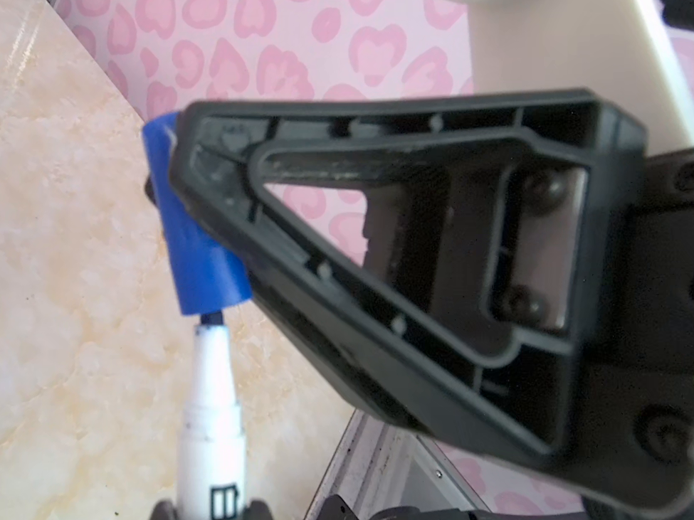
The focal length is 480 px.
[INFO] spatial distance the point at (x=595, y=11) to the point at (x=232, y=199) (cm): 10
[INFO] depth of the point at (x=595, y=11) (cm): 13
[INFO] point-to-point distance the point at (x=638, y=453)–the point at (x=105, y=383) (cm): 37
